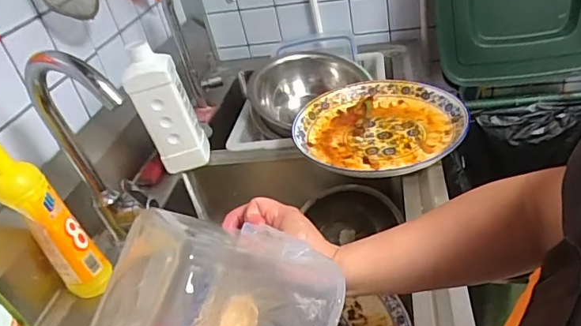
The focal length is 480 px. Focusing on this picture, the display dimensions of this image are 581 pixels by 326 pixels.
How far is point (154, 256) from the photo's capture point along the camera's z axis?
16.69 inches

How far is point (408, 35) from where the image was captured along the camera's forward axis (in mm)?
1261

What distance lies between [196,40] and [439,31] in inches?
26.65

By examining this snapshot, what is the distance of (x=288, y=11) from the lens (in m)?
1.36

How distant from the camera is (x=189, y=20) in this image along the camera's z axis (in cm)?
133.8

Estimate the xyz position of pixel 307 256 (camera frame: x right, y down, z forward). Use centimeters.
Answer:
(1.3, 6.9, 35.8)

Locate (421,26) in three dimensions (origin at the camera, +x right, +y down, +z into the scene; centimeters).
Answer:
(33.5, -34.8, 119.4)

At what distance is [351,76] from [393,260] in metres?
0.70

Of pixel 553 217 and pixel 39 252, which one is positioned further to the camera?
pixel 39 252

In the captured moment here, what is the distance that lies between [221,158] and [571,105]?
821 mm

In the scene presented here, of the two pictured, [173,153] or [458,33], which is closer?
[173,153]

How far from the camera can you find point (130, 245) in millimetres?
423

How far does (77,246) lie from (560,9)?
43.39 inches

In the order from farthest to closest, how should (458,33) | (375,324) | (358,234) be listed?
(458,33), (358,234), (375,324)

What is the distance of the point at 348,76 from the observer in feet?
3.48

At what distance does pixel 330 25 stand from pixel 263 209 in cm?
88.8

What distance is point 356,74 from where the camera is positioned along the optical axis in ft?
3.54

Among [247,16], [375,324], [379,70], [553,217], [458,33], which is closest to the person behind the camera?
[553,217]

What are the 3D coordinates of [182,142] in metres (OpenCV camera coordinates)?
(-0.186, -0.036, 0.882)

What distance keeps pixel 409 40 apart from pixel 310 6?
30.0cm

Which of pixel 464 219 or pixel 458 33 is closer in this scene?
pixel 464 219

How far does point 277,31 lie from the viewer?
1.46 metres

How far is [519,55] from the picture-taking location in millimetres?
1121
